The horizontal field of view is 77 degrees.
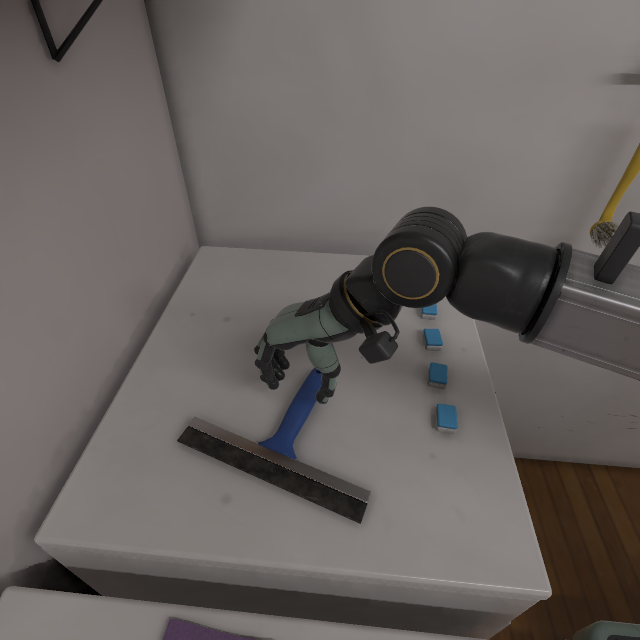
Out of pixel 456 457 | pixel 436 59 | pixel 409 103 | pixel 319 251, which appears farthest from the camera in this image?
pixel 319 251

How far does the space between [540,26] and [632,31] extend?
13.8 centimetres

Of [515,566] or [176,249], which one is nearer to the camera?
[515,566]

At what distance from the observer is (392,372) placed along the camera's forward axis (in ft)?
2.019

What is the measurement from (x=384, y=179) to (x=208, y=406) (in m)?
0.546

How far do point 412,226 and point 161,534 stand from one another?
415mm

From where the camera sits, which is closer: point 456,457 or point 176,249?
point 456,457

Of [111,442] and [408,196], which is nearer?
[111,442]

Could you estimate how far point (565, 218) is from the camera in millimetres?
823

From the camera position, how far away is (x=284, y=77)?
0.698m

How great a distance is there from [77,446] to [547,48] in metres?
0.923

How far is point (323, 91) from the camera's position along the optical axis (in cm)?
70.7

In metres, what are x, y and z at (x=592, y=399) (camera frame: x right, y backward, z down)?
(0.805, -1.189, 0.235)

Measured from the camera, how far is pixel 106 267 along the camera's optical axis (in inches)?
23.28

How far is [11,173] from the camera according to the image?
41.6 cm

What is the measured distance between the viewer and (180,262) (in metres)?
0.851

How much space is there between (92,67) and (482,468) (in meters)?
0.722

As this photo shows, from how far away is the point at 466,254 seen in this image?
0.312m

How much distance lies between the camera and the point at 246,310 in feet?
2.357

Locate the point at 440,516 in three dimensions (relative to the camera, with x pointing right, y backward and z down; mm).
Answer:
(137, -459, 224)

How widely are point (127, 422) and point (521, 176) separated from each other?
803 millimetres

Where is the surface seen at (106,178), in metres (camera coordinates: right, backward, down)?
(-0.306, -0.577, -0.203)

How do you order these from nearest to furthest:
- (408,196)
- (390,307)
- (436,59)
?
(390,307)
(436,59)
(408,196)
